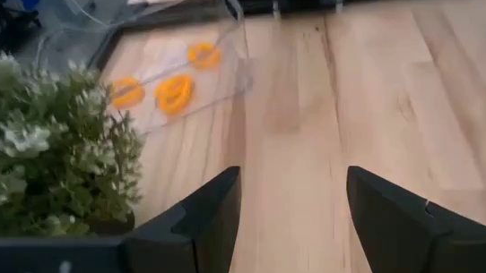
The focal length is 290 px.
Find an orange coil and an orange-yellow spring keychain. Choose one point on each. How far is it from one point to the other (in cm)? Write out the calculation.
Orange coil: pixel (204, 55), depth ≈ 47.6 cm
Orange-yellow spring keychain: pixel (174, 89), depth ≈ 43.4 cm
Difference across the image ≈ 7.2 cm
Depth difference = 47.6 - 43.4 = 4.2 cm
Straight-line distance = sqrt(difference across the image^2 + depth difference^2) = sqrt(7.2^2 + 4.2^2) = 8.3 cm
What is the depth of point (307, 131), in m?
0.357
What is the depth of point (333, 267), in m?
0.262
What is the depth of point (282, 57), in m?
0.449
